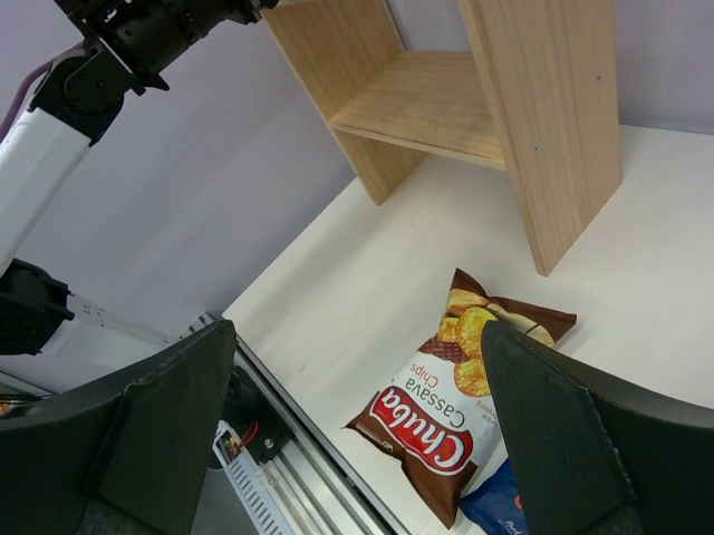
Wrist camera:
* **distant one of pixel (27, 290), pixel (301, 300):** pixel (301, 300)
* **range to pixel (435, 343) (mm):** 542
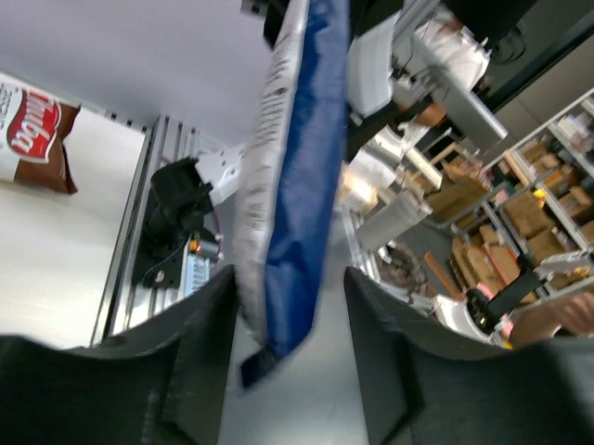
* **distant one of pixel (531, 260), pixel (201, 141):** pixel (531, 260)
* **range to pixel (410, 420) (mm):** 67
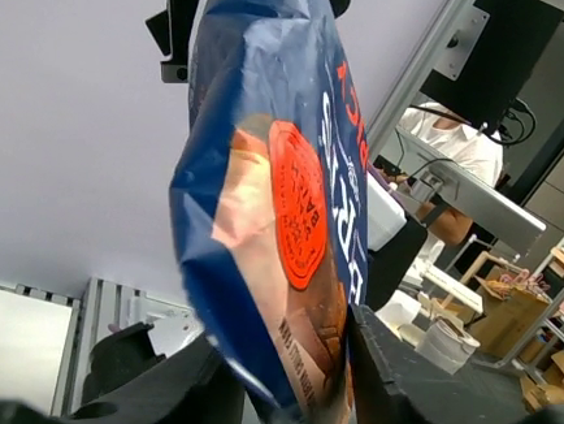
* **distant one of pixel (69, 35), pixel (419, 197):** pixel (419, 197)
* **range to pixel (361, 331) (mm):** 120
